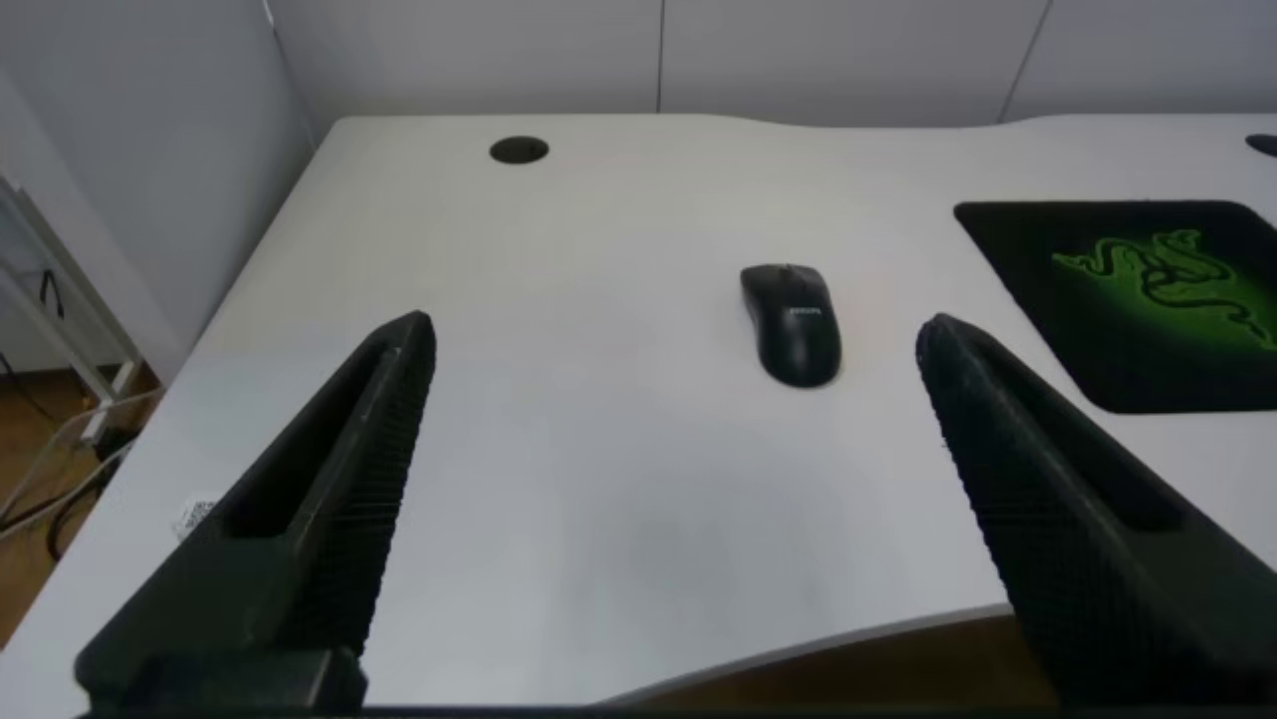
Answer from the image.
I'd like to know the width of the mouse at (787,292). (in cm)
The mouse at (787,292): about 5.0 centimeters.
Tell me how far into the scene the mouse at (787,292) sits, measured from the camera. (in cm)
The depth is 43.4 centimeters.
